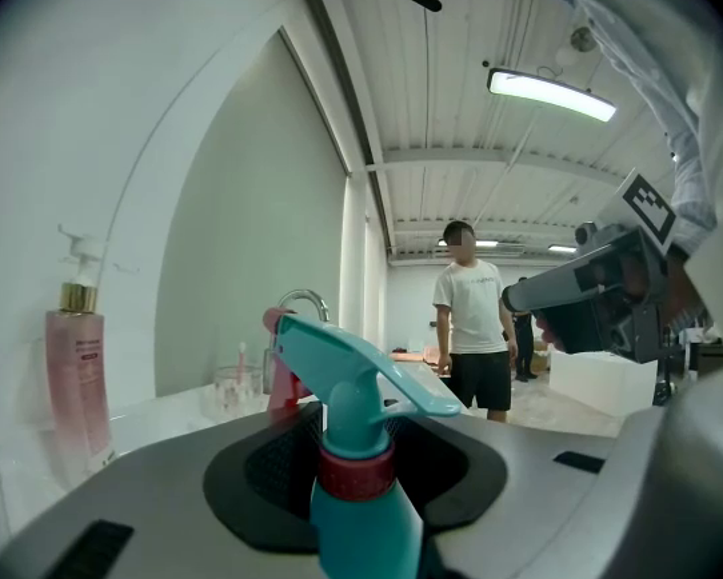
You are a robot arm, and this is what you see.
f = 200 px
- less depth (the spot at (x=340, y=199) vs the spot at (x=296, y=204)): spot at (x=296, y=204)
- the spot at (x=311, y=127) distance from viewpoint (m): 1.17
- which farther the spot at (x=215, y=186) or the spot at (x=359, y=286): spot at (x=359, y=286)
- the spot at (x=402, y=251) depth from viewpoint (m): 4.41
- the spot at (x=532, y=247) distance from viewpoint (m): 3.79
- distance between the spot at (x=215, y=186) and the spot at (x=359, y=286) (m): 1.42
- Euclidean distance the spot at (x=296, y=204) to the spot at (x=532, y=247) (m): 5.10
